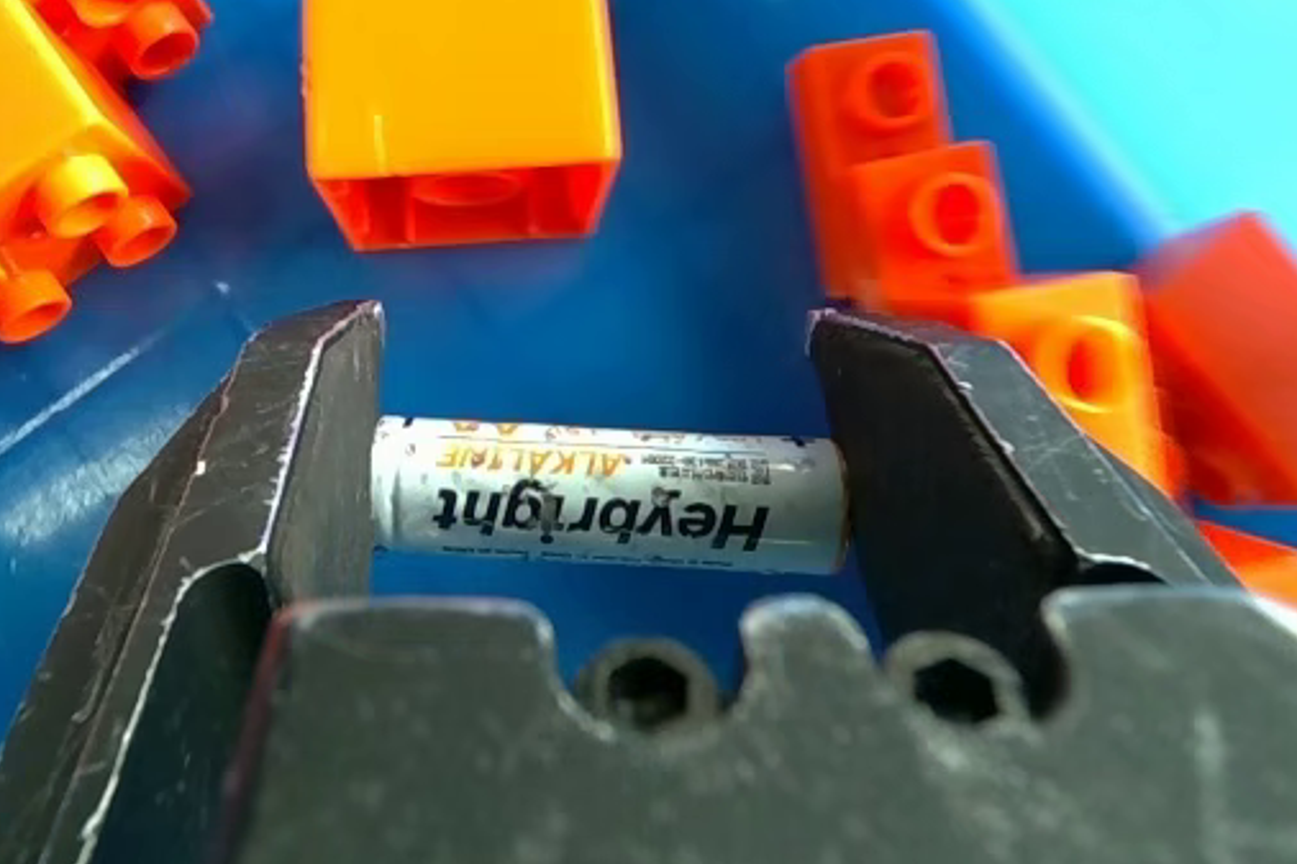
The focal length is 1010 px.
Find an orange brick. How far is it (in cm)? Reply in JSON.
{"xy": [1252, 344], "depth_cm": 10.8}
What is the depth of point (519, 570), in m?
0.116
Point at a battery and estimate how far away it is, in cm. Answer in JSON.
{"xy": [472, 488], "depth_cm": 10.0}
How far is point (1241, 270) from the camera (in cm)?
10.9
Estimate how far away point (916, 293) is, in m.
0.105
